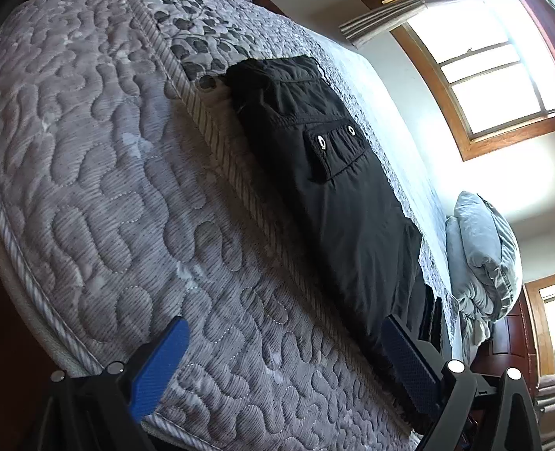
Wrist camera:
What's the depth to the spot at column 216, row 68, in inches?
8.1

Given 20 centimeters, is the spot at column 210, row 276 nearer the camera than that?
yes

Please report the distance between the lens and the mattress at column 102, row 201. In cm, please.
11.0

